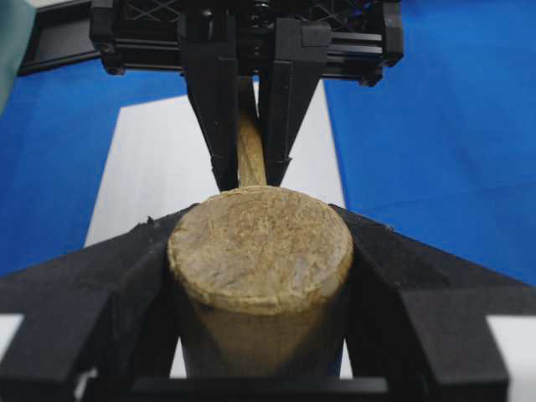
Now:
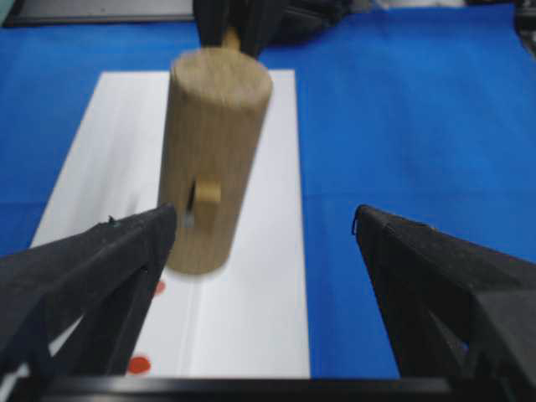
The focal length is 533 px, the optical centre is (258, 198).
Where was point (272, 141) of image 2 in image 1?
[309, 152]
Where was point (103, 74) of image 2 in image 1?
[122, 108]
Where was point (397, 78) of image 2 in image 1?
[438, 56]
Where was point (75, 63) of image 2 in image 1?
[92, 101]
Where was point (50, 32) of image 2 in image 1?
[64, 72]
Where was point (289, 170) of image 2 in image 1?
[332, 183]
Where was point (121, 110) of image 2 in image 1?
[143, 144]
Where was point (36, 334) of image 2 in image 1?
on the gripper
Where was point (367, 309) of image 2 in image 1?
hidden
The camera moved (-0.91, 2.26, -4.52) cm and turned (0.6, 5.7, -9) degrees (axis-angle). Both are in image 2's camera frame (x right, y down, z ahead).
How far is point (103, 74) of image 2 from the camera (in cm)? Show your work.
Match in image 1: (122, 108)
Lens distortion: small
With the camera's turn undone = (122, 108) rotated by (-0.6, -5.7, 9) degrees = (80, 86)
Disparity in x = 80 − 103 = -23 px
Pixels from centre = 80 − 258 = -178 px
Depth = (focal length × move right − pixels from centre × move ahead) ÷ disparity = (533 × (-0.91) − (-178) × (-4.52)) ÷ (-23) = (-485.03 − 804.56) ÷ (-23) = -1289.59 ÷ (-23) = 56.1 cm
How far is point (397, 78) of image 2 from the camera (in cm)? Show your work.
Match in image 1: (438, 56)
Lens distortion: small
With the camera's turn undone = (438, 56) rotated by (-0.6, -5.7, 9) degrees = (399, 91)
Disparity in y = 91 − 78 = 13 px
Pixels from centre = 91 − 198 = -107 px
Depth = (focal length × move down − pixels from centre × move ahead) ÷ disparity = (533 × 2.26 − (-107) × (-4.52)) ÷ 13 = (1204.58 − 483.64) ÷ 13 = 720.94 ÷ 13 = 55.5 cm
